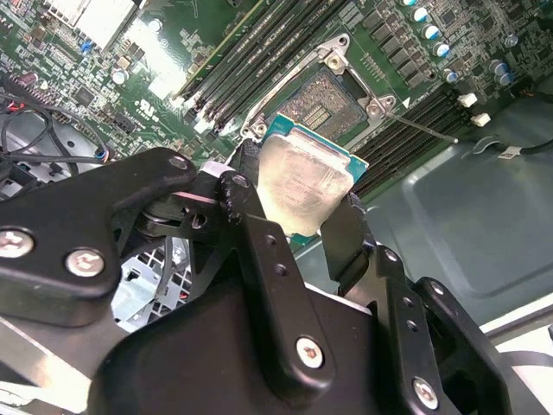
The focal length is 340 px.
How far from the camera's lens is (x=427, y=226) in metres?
0.241

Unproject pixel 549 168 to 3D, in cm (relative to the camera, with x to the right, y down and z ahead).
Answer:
(16.4, -2.3, 20.3)

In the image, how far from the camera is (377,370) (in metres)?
0.076

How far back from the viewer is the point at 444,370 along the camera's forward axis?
0.320 ft

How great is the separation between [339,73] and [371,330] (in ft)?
0.641

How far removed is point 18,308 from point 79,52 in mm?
237

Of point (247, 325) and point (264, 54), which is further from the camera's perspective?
point (264, 54)

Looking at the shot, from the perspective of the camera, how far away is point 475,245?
0.672 feet

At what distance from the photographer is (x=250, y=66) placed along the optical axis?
236 mm

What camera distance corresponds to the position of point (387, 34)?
0.732ft

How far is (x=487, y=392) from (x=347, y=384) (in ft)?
0.141

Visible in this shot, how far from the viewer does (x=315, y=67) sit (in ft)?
0.775

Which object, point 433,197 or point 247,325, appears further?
point 433,197

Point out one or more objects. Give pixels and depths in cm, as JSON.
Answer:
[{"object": "cpu", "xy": [303, 181], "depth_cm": 14.6}, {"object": "thin locking lever", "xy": [422, 127], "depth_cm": 25.8}]

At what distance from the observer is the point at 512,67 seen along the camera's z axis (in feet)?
0.771

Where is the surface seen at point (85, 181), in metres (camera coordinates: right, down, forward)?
(-0.043, -0.005, 0.078)

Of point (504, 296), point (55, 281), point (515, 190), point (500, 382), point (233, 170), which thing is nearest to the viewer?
point (55, 281)

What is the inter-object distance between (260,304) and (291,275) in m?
0.013
